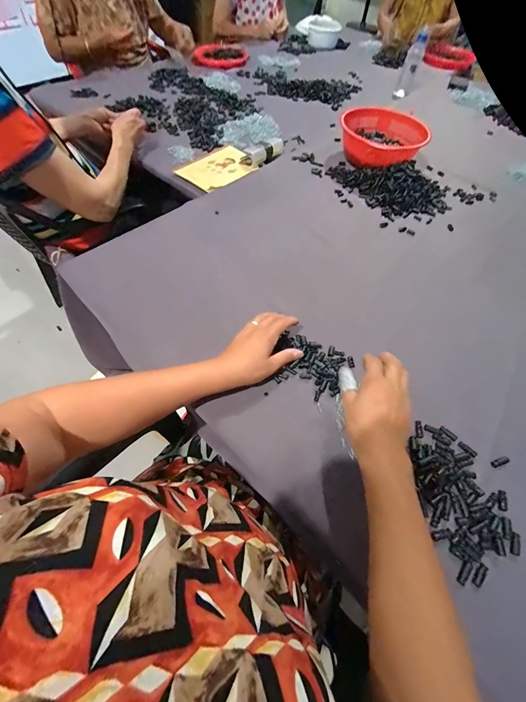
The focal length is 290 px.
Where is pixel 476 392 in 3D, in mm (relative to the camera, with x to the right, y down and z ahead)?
(370, 71, 512)

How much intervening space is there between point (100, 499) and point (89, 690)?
10.0 cm

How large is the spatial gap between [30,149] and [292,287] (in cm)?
53.4

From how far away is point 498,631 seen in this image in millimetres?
382

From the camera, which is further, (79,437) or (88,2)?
(88,2)

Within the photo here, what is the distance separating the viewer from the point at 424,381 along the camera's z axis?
0.548m

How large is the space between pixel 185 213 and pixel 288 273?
280mm

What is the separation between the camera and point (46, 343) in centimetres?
110.7

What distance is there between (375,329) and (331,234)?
0.230 metres

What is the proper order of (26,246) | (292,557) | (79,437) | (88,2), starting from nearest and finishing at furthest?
(79,437), (292,557), (26,246), (88,2)

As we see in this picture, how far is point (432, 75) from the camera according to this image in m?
1.209

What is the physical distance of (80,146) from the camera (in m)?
0.868

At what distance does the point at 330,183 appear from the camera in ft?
2.584

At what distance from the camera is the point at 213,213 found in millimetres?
670

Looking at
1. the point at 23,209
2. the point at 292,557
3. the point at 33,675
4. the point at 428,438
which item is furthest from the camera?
the point at 23,209

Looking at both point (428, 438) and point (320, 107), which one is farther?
point (320, 107)

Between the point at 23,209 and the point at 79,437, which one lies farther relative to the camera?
the point at 23,209

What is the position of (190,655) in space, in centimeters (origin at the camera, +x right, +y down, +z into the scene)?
(-4.5, 18.7, 18.2)

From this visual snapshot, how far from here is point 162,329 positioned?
20.50 inches

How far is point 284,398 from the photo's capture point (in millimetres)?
439

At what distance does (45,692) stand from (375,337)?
23.09 inches

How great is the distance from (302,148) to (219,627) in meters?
1.090

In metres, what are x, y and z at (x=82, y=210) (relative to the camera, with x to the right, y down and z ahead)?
(-0.380, -0.296, 0.621)
